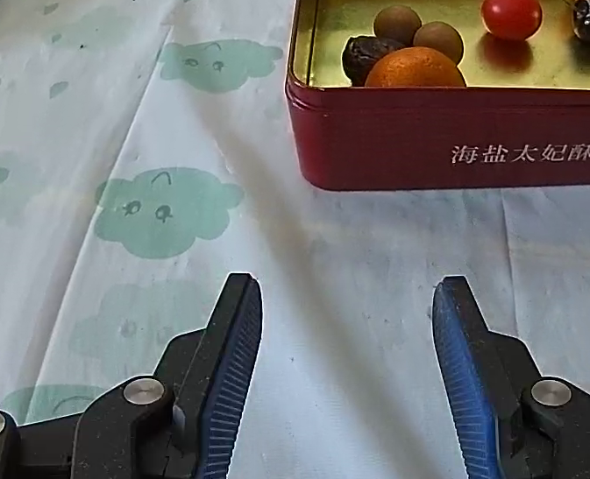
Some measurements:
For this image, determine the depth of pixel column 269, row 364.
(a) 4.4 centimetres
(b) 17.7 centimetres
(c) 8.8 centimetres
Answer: b
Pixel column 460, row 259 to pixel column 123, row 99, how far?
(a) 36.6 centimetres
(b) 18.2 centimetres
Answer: b
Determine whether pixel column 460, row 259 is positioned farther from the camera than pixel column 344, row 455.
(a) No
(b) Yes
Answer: b
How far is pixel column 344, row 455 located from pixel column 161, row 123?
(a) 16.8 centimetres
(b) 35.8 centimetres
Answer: a
